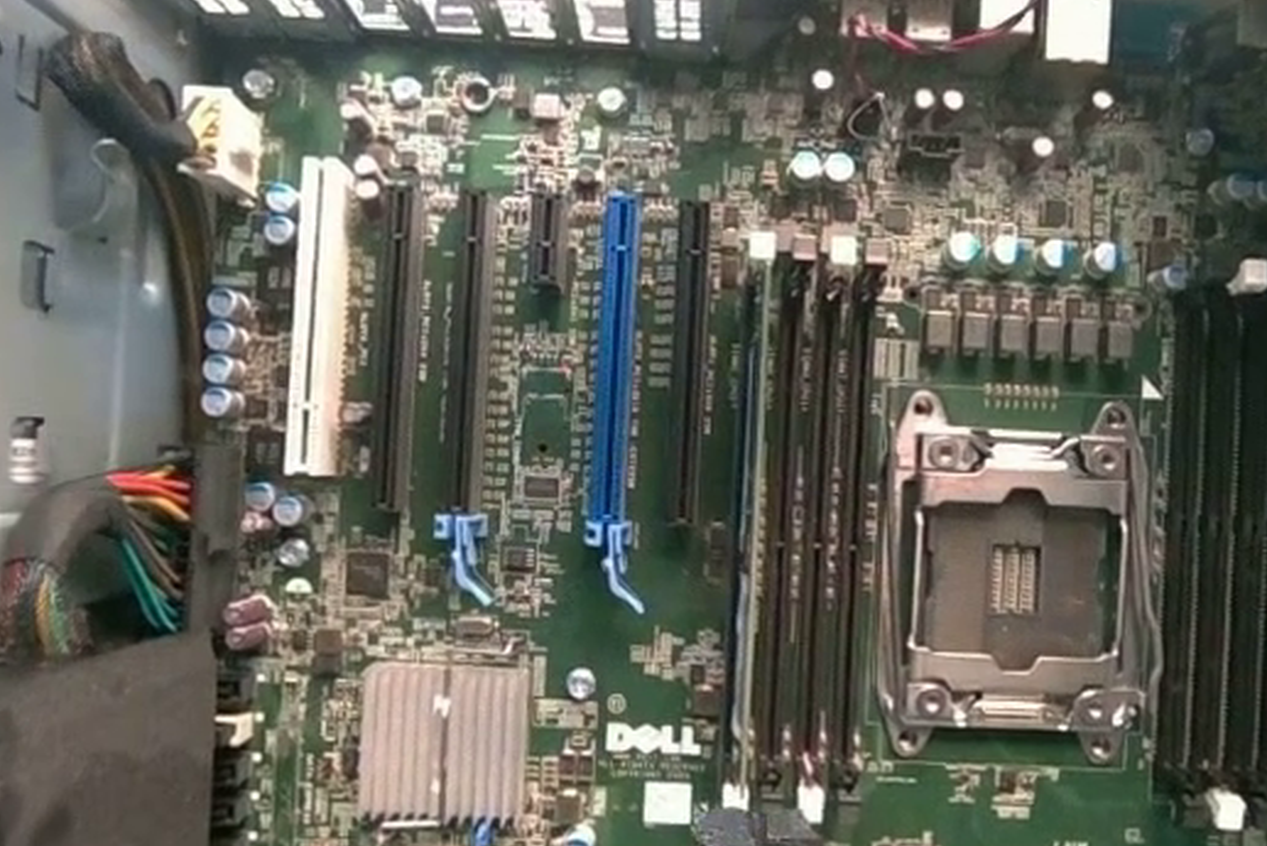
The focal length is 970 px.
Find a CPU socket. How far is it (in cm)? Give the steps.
Location: (1013, 560)
Edges: (1008, 728), (1019, 432)
Span in the image = √((1019 - 1008)² + (728 - 432)²) = 296 px
Actual span ≈ 8.4 cm
Depth = focal length · actual span / span in the image = 970 · 8.4 / 296 = 27.5 cm
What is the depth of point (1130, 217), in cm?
28.0
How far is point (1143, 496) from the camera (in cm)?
27.7
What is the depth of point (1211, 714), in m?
0.274
